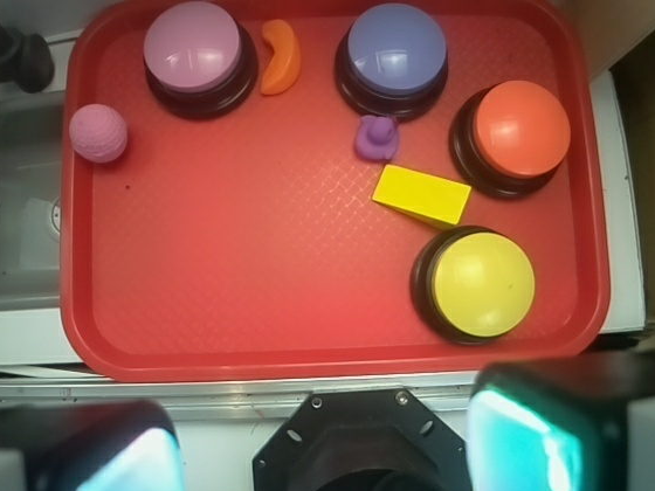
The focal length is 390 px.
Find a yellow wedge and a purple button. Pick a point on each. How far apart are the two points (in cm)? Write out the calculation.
Yellow wedge: pixel (422, 194), depth ≈ 27.7 cm
Purple button: pixel (394, 48), depth ≈ 26.3 cm
Offset in the image plane ≈ 10.3 cm
Depth offset = 27.7 - 26.3 = 1.4 cm
Distance = √(offset in the image plane² + depth offset²) = √(10.3² + 1.4²) = 10.4 cm
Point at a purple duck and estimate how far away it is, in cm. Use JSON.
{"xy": [377, 136], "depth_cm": 27.1}
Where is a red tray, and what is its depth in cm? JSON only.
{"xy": [324, 339], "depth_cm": 28.6}
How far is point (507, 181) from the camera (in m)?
0.273
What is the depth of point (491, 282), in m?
0.254
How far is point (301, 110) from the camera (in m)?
0.296
